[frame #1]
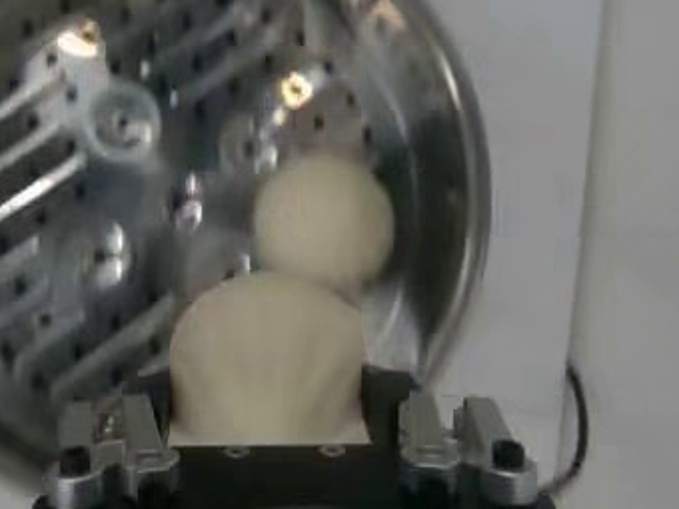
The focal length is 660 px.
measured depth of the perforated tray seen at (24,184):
32.8 centimetres
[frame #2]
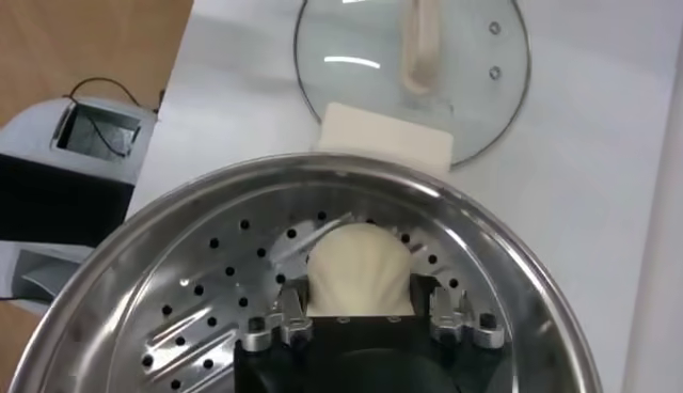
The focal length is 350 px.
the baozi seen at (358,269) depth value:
22.4 centimetres
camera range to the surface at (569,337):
21.3 centimetres
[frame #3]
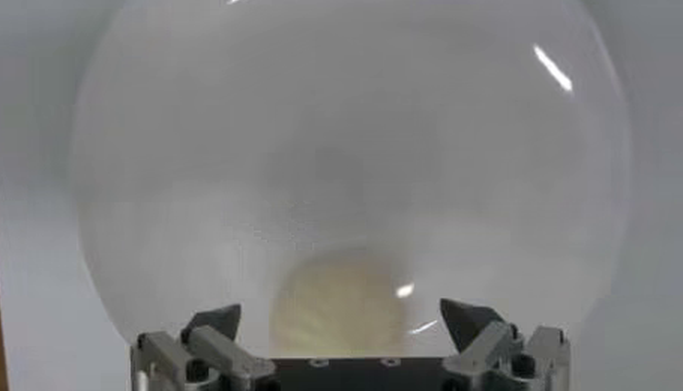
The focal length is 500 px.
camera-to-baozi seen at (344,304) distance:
30.1 centimetres
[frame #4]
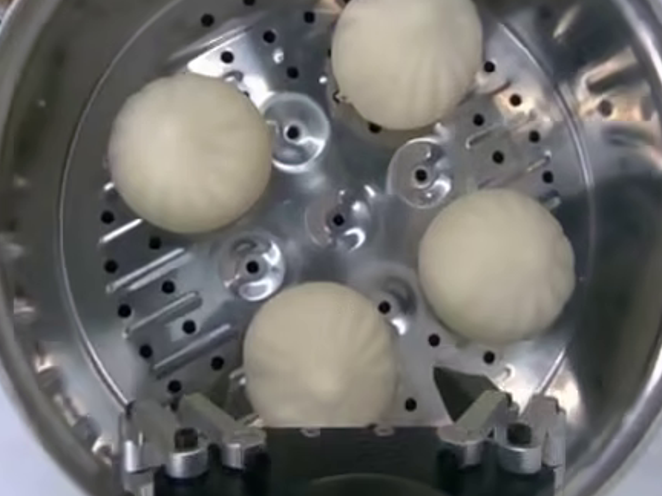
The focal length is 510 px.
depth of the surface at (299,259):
25.7 centimetres
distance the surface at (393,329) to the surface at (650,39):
17.1 centimetres
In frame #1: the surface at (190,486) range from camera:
15.0 centimetres
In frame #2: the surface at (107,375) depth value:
21.9 centimetres
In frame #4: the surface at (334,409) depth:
22.7 centimetres
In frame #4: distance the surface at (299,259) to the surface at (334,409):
7.6 centimetres
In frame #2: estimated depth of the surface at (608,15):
43.3 centimetres
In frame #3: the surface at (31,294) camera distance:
28.4 centimetres
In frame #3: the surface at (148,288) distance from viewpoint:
28.1 centimetres
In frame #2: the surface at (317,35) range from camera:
41.4 centimetres
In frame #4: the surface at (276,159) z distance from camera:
26.0 centimetres
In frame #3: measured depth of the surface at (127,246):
27.3 centimetres
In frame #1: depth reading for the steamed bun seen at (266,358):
22.5 centimetres
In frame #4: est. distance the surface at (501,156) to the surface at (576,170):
3.9 centimetres
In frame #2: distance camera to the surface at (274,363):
13.6 centimetres
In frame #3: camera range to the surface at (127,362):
29.7 centimetres
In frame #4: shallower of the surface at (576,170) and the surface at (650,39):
the surface at (650,39)
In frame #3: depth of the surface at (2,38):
26.8 centimetres
